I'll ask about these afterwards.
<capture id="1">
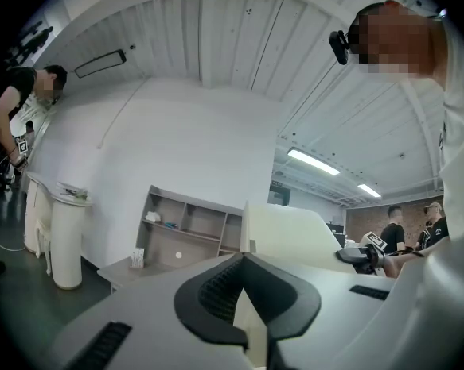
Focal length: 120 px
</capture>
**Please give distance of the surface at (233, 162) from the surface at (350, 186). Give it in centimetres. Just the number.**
426

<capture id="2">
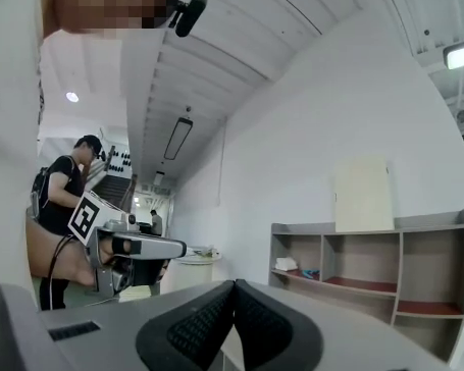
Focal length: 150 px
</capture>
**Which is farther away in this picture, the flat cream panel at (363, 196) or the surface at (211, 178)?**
surface at (211, 178)

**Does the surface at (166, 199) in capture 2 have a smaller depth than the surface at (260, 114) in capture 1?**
no

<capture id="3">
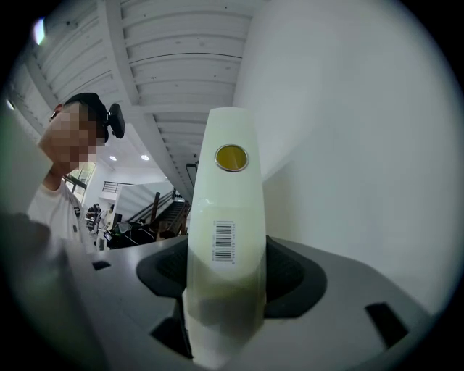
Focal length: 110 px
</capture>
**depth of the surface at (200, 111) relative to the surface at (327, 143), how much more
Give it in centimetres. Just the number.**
104

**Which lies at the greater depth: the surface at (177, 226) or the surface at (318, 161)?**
surface at (177, 226)

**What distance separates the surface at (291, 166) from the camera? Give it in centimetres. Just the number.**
17

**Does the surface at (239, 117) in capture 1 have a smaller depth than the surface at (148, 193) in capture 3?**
yes

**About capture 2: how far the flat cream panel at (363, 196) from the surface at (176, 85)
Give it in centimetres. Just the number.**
227

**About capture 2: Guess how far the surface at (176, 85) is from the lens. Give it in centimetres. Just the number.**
182

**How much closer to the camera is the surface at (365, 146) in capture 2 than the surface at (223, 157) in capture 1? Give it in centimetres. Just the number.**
52

